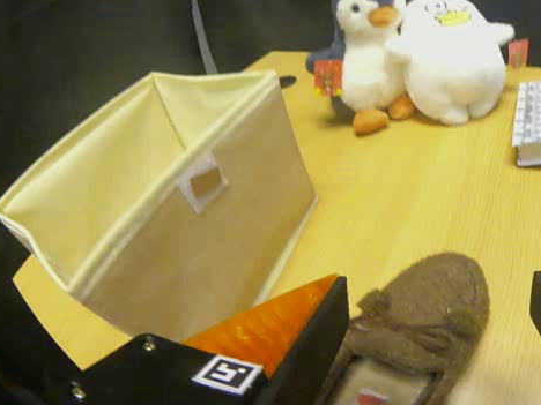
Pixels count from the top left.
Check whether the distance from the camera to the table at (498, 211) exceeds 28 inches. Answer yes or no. No.
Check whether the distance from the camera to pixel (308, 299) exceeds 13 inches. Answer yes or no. No.
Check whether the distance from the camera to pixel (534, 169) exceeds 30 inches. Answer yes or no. No.
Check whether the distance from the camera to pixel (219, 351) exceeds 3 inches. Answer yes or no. Yes.
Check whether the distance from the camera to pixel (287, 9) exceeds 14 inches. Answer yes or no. Yes.
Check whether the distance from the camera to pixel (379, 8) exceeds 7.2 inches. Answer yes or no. Yes.
